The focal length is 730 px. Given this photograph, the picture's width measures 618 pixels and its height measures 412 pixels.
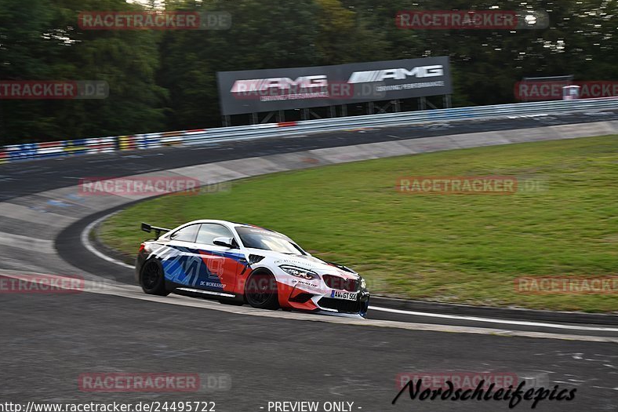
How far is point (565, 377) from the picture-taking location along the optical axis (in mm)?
6415

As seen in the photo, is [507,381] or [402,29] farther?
[402,29]

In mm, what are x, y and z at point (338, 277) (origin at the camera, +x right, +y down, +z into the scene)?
(420, 1020, 10492)

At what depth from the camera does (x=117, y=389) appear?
6005 millimetres

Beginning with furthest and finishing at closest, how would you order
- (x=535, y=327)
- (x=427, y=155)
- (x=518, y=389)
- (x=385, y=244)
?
(x=427, y=155) > (x=385, y=244) > (x=535, y=327) > (x=518, y=389)

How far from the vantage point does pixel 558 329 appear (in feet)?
32.4

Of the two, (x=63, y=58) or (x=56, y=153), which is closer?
(x=56, y=153)

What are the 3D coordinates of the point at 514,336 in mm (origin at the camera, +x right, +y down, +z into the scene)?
(2285, 1445, 8145)

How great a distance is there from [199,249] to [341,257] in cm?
447

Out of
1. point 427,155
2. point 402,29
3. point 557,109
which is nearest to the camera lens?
point 427,155

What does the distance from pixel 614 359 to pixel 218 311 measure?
186 inches

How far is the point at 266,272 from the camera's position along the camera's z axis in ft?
34.3

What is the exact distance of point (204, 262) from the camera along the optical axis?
11.2 m

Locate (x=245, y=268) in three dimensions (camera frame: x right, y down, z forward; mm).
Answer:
(-920, 915, 10706)

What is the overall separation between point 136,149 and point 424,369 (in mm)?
31469

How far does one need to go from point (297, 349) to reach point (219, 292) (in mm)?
3781

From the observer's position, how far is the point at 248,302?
10660mm

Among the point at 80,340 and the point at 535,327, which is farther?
the point at 535,327

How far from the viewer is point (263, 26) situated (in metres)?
53.8

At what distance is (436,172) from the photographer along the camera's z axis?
2719 cm

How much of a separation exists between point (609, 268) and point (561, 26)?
5329 cm

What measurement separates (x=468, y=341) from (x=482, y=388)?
1.72 meters

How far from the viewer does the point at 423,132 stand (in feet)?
128
